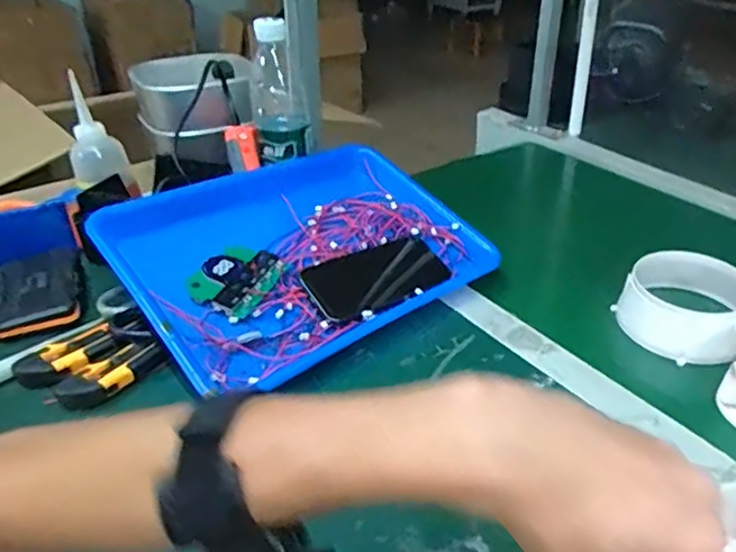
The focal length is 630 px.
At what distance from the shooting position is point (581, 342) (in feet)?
3.620

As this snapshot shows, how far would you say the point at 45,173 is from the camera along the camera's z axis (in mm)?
867

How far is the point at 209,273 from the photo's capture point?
595 millimetres

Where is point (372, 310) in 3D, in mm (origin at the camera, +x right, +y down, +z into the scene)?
(5, 32, 578)

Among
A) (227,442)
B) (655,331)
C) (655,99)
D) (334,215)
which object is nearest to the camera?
(227,442)

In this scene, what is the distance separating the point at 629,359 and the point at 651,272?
513 millimetres

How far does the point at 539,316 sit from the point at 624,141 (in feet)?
1.142

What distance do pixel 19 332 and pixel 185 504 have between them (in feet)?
1.350

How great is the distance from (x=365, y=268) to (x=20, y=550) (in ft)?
1.406

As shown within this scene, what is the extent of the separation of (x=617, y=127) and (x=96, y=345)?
900mm

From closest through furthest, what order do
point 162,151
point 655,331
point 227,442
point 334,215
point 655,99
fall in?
point 227,442 < point 655,331 < point 334,215 < point 162,151 < point 655,99

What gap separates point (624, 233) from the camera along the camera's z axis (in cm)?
105.8

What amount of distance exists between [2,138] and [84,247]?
597mm

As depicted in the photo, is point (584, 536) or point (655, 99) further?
point (655, 99)

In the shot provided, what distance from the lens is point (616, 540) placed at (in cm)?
22.2

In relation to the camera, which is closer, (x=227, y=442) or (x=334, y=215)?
(x=227, y=442)

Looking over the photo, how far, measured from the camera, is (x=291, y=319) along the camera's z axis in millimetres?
580

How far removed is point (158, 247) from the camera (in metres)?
0.658

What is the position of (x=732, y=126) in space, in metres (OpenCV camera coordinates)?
(0.615, -0.254, 0.991)

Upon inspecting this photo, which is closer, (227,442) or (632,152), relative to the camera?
(227,442)

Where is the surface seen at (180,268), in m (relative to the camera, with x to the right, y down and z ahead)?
(-0.193, -0.008, 0.684)

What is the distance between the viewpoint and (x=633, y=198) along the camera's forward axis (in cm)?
103.7

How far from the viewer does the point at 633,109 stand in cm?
106.0
